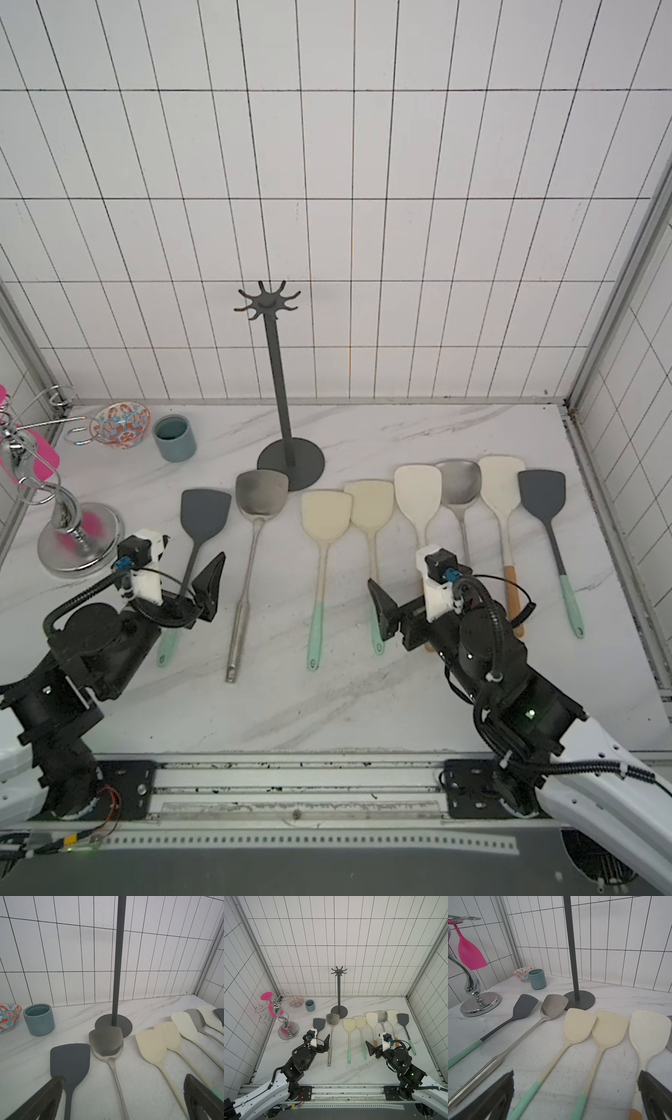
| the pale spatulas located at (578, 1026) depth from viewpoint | 35.5 centimetres |
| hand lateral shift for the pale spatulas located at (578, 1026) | right 0.6 centimetres |
